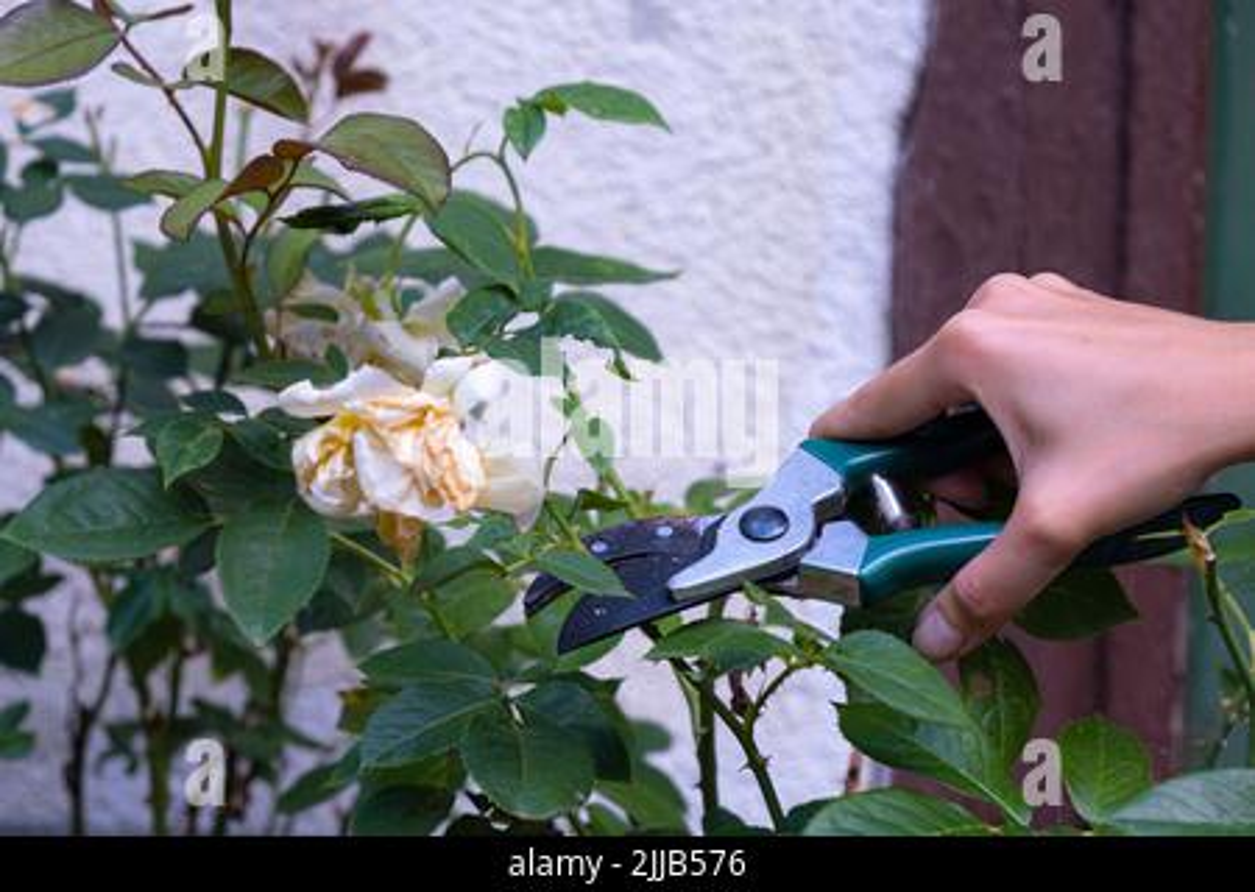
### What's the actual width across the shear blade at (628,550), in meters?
0.018

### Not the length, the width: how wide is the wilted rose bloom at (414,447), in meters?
0.070

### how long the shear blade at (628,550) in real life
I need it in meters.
0.060

